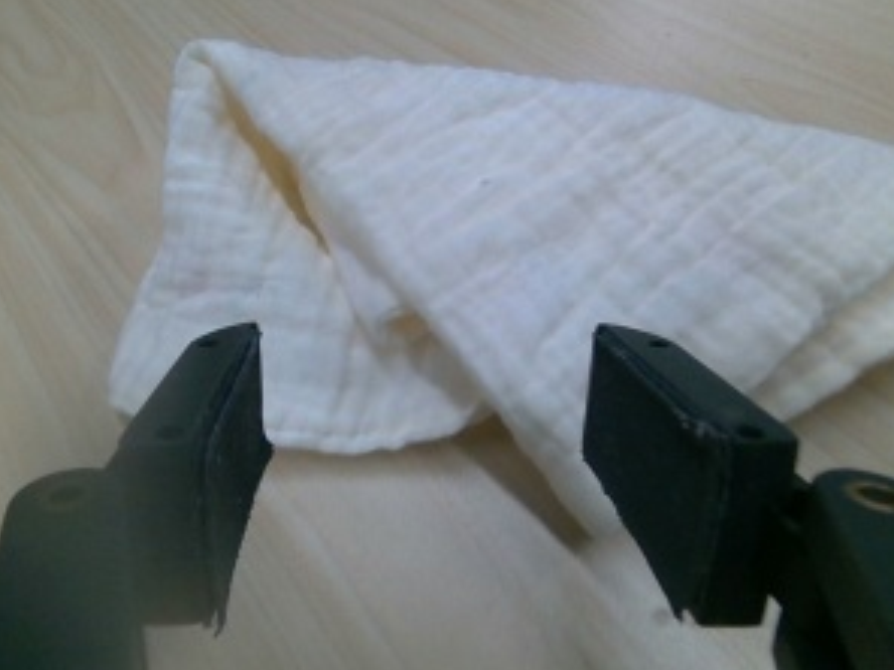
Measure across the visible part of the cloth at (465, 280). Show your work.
Physical span ≈ 17.7 cm
Edge pixels: (165, 220), (876, 363)
Apparent span = sqrt((876 - 165)^2 + (363 - 220)^2) = 725 px
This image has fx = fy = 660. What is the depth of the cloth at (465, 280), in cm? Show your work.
Depth = focal length * physical span / apparent span = 660 * 17.7 / 725 = 16.1 cm
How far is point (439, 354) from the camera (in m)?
0.162
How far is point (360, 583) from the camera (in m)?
0.152
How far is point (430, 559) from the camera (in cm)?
15.1
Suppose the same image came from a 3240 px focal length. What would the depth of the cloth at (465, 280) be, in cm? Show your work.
Depth = focal length * physical span / apparent span = 3240 * 17.7 / 725 = 79.1 cm
